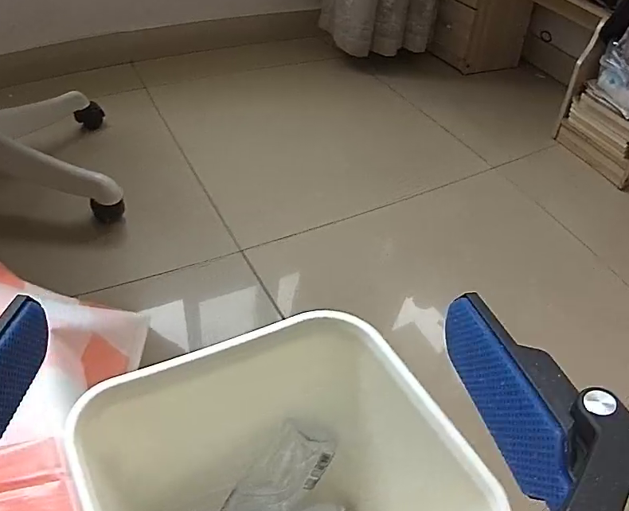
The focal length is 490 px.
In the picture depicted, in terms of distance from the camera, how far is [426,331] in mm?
703

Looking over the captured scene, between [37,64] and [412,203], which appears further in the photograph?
[37,64]

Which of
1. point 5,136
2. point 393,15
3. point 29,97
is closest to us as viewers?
point 5,136

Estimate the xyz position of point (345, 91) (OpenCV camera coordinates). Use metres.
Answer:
(0.082, -0.402, 1.174)

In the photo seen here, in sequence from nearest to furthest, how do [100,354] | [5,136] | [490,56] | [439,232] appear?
[100,354] < [5,136] < [439,232] < [490,56]

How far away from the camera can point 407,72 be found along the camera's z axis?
130.5 centimetres

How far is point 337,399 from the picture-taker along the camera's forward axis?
0.399m

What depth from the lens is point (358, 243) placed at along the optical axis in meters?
0.811

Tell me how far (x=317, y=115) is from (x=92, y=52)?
624 millimetres

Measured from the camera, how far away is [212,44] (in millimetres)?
1268

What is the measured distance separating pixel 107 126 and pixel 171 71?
0.295 metres

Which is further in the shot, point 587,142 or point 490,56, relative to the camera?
point 490,56

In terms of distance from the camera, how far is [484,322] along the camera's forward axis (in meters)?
0.101

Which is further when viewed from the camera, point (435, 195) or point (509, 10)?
point (509, 10)

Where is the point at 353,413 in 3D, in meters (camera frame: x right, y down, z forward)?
(0.034, 0.132, 0.396)

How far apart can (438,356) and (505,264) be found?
0.798 feet

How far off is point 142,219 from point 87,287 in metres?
0.166

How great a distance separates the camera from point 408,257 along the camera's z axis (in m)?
0.803

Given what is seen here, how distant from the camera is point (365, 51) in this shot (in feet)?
4.079

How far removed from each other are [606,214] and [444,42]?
0.731m

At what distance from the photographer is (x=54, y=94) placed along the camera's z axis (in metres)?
1.033

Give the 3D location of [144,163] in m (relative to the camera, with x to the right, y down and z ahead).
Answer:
(-0.321, -0.170, 0.881)

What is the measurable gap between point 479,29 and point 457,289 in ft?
2.919
